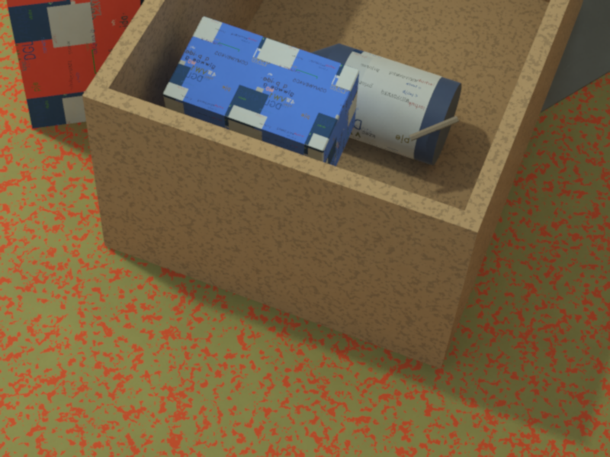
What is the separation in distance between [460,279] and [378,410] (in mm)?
129

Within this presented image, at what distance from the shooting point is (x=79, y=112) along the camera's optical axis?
3.364ft

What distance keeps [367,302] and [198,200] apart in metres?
0.13

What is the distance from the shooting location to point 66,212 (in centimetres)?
98.8

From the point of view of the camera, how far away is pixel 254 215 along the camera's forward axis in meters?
0.86

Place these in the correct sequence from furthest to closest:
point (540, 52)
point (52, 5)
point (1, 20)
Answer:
1. point (1, 20)
2. point (52, 5)
3. point (540, 52)

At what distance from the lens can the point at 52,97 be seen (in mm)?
1004

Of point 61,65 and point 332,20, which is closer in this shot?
point 61,65

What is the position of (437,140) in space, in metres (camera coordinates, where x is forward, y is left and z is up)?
(0.975, -0.097, 0.065)

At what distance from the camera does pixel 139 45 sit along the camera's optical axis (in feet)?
2.83

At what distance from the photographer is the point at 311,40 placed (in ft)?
3.57

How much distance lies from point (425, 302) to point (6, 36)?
17.28 inches

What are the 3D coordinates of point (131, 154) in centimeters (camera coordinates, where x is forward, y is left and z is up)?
(86.2, 11.3, 4.8)

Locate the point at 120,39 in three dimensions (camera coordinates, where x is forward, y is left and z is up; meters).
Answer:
(0.858, 0.119, 0.123)

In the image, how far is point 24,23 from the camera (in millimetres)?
934

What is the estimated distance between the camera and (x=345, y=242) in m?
0.85

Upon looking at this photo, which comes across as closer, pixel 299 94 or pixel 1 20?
pixel 299 94

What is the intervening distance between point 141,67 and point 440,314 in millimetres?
257

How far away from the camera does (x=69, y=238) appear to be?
3.198 ft

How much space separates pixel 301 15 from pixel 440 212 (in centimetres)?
36.4

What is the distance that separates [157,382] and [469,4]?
0.43 m

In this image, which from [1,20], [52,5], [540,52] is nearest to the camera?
[540,52]
